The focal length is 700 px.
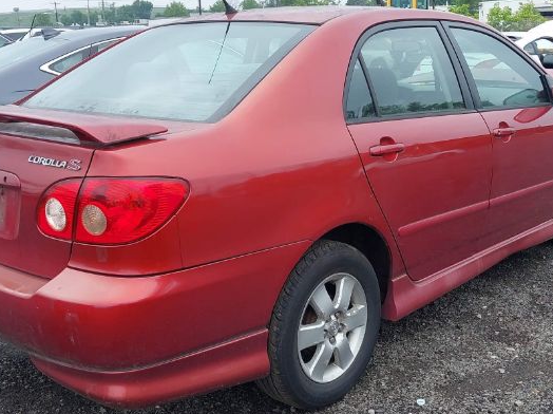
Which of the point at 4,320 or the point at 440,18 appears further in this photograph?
the point at 440,18

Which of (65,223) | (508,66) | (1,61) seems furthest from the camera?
(1,61)

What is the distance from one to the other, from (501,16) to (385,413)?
52.0m

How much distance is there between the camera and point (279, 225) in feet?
8.35

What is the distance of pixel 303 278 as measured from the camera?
2657 mm

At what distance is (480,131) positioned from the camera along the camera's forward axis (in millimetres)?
3566

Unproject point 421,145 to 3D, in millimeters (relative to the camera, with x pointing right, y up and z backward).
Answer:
(658, 279, -3178)

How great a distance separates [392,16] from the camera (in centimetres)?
342

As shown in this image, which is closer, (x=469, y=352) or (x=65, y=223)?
(x=65, y=223)

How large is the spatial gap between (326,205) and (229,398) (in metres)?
0.99

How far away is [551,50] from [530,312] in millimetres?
12308

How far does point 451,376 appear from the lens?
10.5 ft

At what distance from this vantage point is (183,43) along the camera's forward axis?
332 cm

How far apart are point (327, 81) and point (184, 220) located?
97 centimetres

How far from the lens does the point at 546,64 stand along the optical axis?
36.0 ft

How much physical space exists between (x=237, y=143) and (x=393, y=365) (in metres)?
1.46

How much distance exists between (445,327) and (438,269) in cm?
44

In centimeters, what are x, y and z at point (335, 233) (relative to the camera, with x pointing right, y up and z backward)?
(25, -11, -293)

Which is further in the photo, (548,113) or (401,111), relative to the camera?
(548,113)

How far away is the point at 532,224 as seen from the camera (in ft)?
13.9

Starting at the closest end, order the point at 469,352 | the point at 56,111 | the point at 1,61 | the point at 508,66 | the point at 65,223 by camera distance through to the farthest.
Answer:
the point at 65,223 → the point at 56,111 → the point at 469,352 → the point at 508,66 → the point at 1,61

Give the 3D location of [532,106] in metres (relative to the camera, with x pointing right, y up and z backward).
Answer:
(1.51, 0.59, -4.12)

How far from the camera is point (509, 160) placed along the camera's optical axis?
379 centimetres
